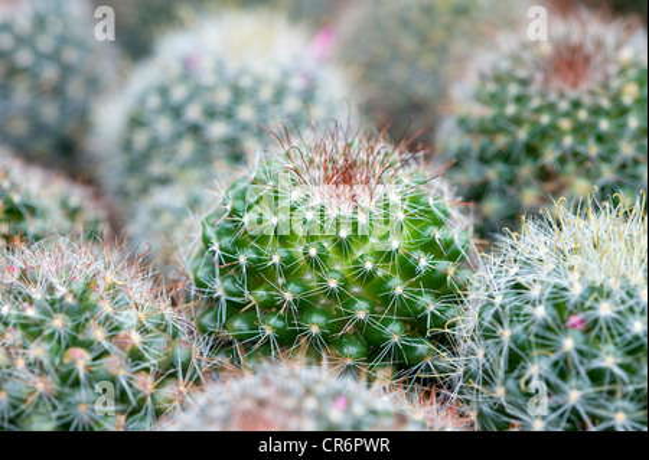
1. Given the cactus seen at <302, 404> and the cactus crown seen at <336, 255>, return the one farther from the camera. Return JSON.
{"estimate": "cactus crown"}
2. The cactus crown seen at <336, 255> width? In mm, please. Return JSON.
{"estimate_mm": 58}
